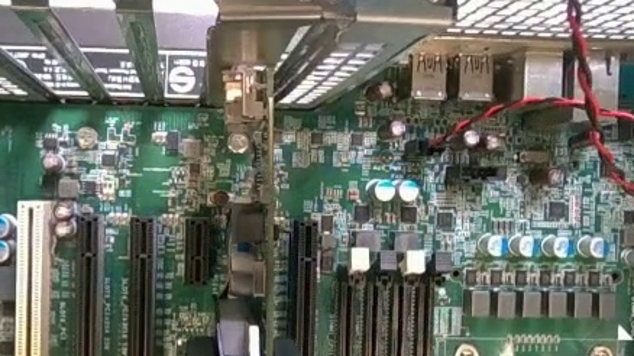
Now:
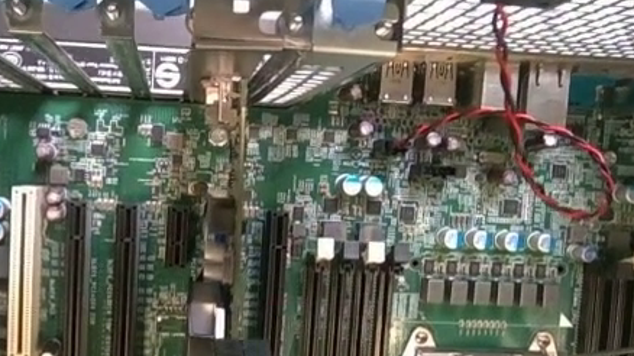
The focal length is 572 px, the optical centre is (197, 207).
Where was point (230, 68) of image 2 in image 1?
[254, 55]
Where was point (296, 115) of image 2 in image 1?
[320, 117]
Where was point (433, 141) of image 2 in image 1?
[471, 139]
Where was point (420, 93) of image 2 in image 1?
[455, 88]
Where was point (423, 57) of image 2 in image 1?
[457, 48]
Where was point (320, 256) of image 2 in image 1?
[354, 268]
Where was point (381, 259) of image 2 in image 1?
[421, 269]
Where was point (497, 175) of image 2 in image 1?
[540, 176]
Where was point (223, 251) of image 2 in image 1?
[253, 260]
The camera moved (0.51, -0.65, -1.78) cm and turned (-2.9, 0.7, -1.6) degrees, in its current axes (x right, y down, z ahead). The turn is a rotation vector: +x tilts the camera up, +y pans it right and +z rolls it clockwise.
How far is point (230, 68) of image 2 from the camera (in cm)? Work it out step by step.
Same point in image 1: (254, 55)
Lens distortion: small
Without the rotation = (254, 55) rotated by (2.9, -0.7, 1.6) degrees = (252, 25)
Shift in y = 25 - 68 = -43 px
Pixels from centre = 25 - 207 = -182 px
Depth = (focal length * move down - pixels from centre * move ahead) / shift = (572 * (-0.65) - (-182) * (-1.78)) / (-43) = (-371.8 - 323.96) / (-43) = -695.76 / (-43) = 16.2 cm
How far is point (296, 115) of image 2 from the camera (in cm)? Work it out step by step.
Same point in image 1: (320, 117)
Lens distortion: small
Without the rotation = (320, 117) rotated by (2.9, -0.7, 1.6) degrees = (317, 91)
Shift in y = 91 - 115 = -24 px
Pixels from centre = 91 - 207 = -116 px
Depth = (focal length * move down - pixels from centre * move ahead) / shift = (572 * (-0.65) - (-116) * (-1.78)) / (-24) = (-371.8 - 206.48) / (-24) = -578.28 / (-24) = 24.1 cm
